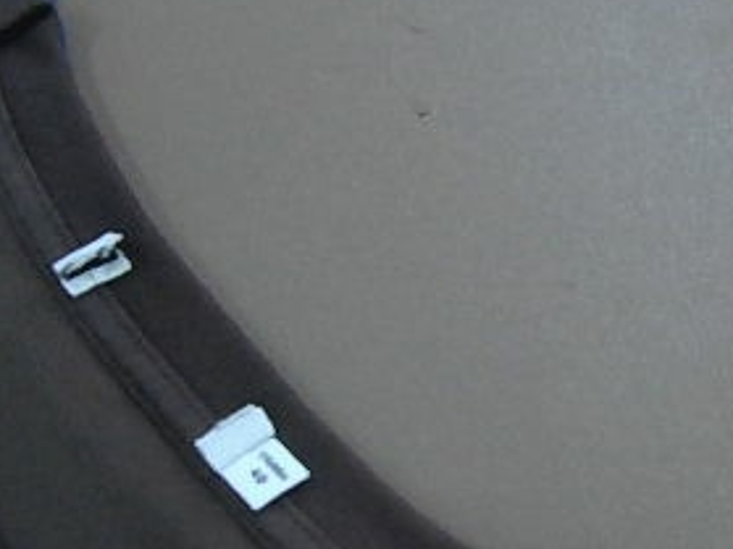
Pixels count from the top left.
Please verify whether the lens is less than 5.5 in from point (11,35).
Nope

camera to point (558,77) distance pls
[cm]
25.6 cm

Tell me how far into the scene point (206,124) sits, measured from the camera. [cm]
26.7 cm

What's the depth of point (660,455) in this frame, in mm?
215 mm

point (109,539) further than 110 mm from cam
Yep

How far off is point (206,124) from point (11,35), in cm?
5.3 cm

